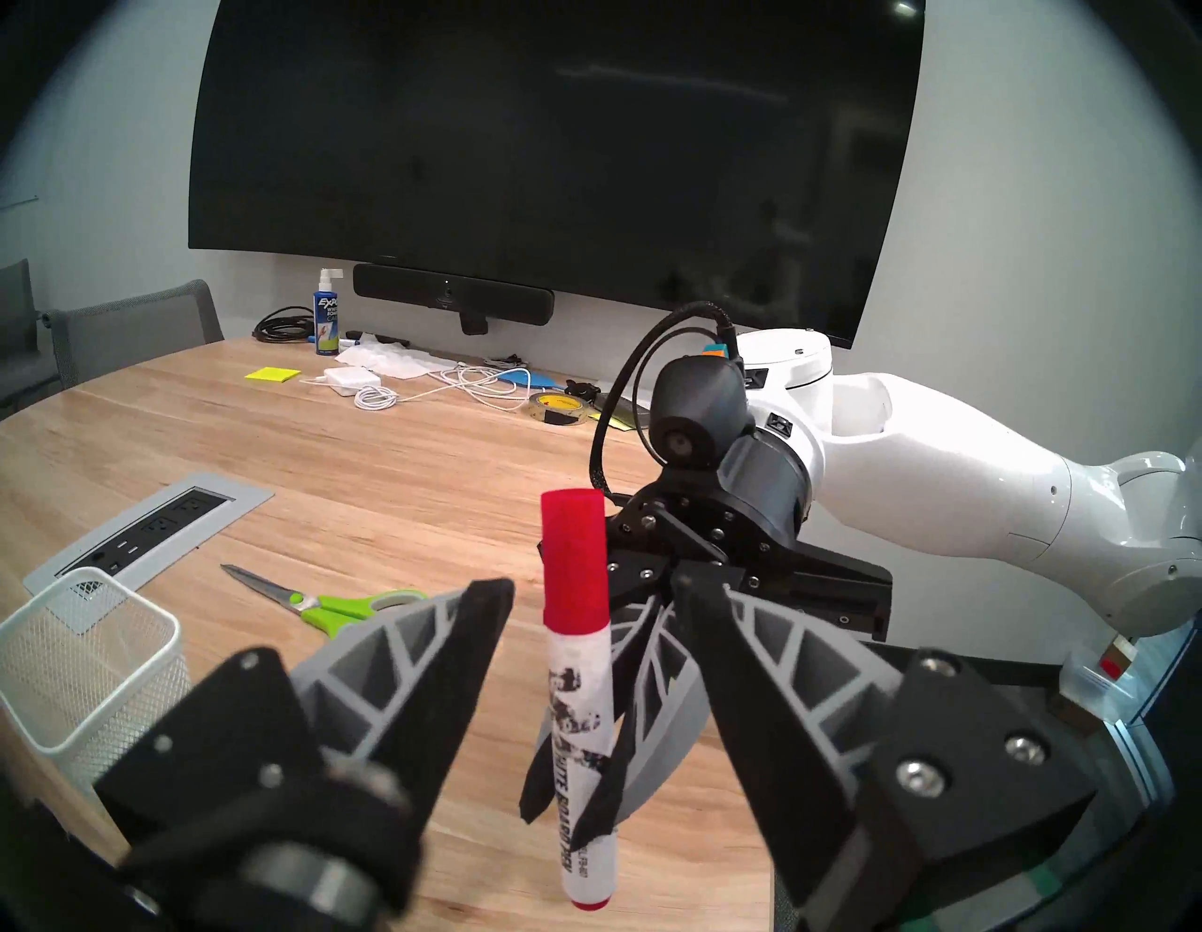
[request] If the scissors at (327, 613) and the red cap at (574, 564) were accidentally swapped, on which side of the scissors at (327, 613) would the red cap at (574, 564) then be, left or right?
[reply] Left.
[request] Tap the red cap at (574, 564) on its side nearest the scissors at (327, 613). Does it scoot left or right as the camera sees it?
[reply] Right.
